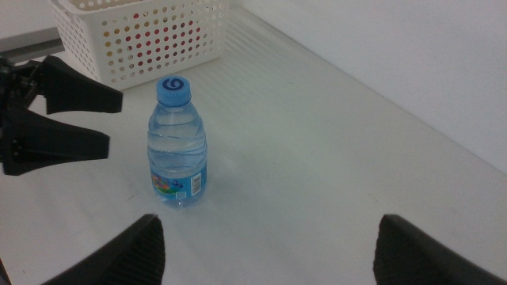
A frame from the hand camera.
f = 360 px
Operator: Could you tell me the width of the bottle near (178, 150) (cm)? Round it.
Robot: About 6cm
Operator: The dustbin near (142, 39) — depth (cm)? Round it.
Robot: About 55cm
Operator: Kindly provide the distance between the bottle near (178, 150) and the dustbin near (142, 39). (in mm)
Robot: About 266mm
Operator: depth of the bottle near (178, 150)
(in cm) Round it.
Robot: About 37cm
